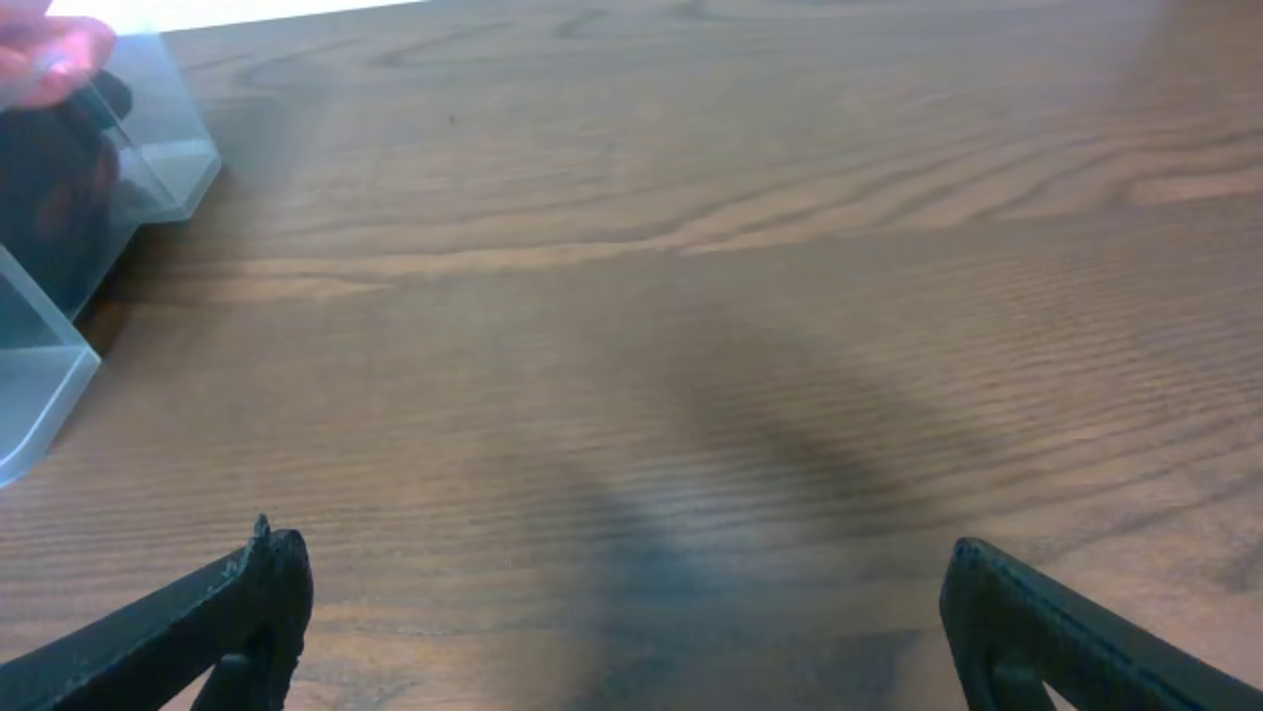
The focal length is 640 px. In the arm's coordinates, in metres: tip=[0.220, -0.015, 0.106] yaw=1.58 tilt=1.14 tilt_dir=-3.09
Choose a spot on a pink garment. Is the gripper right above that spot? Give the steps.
Pink garment: at (54, 48)
Where the gripper would land: below the picture
Offset right in the picture ≈ -0.271 m
Offset up in the picture ≈ 0.266 m
Picture right, in the arm's axes = (cos(yaw), sin(yaw)) = (cos(1.58), sin(1.58)) = (-0.009, 1.000)
Picture up, in the arm's axes = (-sin(yaw), cos(yaw)) = (-1.000, -0.009)
Move = offset right * picture right + offset up * picture up = -0.271 * (-0.009, 1.000) + 0.266 * (-1.000, -0.009) = (-0.264, -0.273) m
Goal = tip + move = (0.220, -0.015) + (-0.264, -0.273) = (-0.044, -0.288) m
Length of the move = sqrt((-0.264)^2 + (-0.273)^2) = 0.380 m
Lined up (within 0.02 m)? 0.380 >= 0.02, so no
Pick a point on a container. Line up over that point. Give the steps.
Container: at (107, 155)
Where the gripper would land: below the picture
Offset right in the picture ≈ -0.280 m
Offset up in the picture ≈ 0.259 m
Picture right, in the arm's axes = (cos(yaw), sin(yaw)) = (cos(1.58), sin(1.58)) = (-0.009, 1.000)
Picture up, in the arm's axes = (-sin(yaw), cos(yaw)) = (-1.000, -0.009)
Move = offset right * picture right + offset up * picture up = -0.280 * (-0.009, 1.000) + 0.259 * (-1.000, -0.009) = (-0.256, -0.282) m
Goal = tip + move = (0.220, -0.015) + (-0.256, -0.282) = (-0.036, -0.297) m
Length of the move = sqrt((-0.256)^2 + (-0.282)^2) = 0.381 m
Lined up before moving (within 0.02 m)? 0.381 >= 0.02, so no
